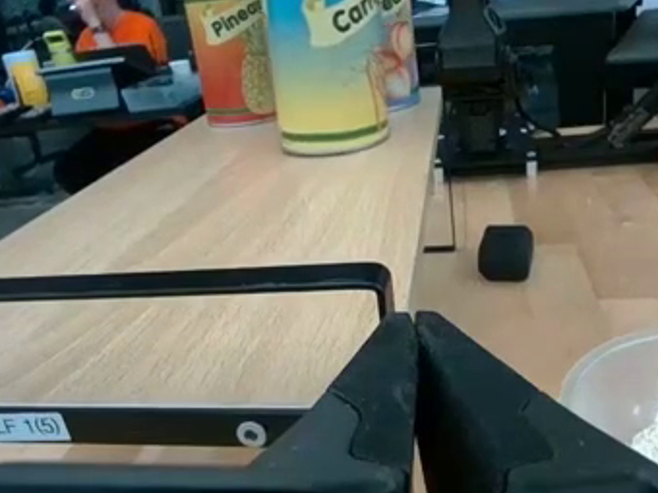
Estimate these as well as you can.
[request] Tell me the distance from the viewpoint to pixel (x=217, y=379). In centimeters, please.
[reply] Approx. 16.3 centimeters
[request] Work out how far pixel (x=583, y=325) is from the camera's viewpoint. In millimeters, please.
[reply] Approx. 424 millimeters
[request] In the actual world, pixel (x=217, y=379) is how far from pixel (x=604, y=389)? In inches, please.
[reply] Approx. 8.6 inches
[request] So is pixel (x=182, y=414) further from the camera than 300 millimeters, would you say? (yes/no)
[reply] No
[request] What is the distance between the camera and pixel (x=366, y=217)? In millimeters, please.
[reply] Approx. 260 millimeters
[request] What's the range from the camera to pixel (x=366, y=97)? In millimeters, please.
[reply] Approx. 352 millimeters
